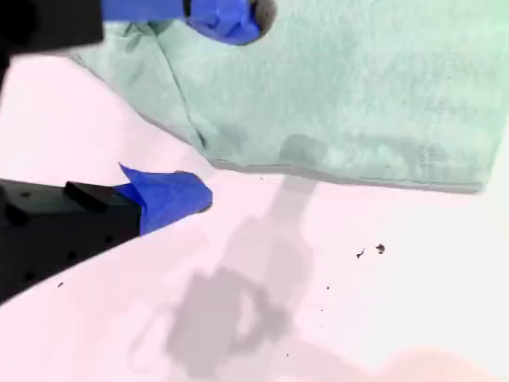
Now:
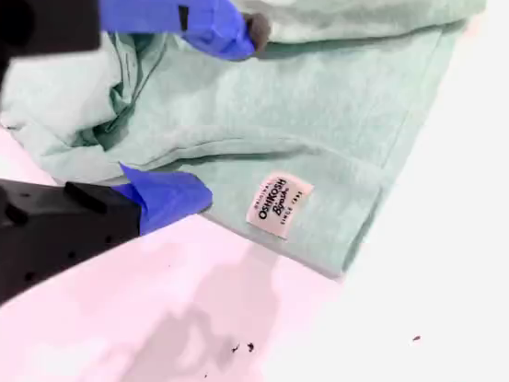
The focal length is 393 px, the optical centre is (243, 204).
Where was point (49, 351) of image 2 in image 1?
[142, 314]
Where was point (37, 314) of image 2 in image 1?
[122, 276]
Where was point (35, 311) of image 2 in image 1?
[120, 273]
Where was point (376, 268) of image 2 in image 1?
out of view
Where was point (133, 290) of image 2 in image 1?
[229, 236]
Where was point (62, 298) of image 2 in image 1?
[147, 256]
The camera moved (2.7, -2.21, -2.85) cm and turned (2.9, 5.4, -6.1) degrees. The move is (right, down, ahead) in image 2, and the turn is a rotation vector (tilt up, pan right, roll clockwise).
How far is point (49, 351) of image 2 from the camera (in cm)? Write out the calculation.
Match in image 1: (142, 314)
Lens distortion: too large to triangulate
Depth ≈ 19.0 cm
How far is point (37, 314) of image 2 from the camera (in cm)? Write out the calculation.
Match in image 1: (122, 276)
Lens distortion: too large to triangulate
Depth ≈ 19.7 cm
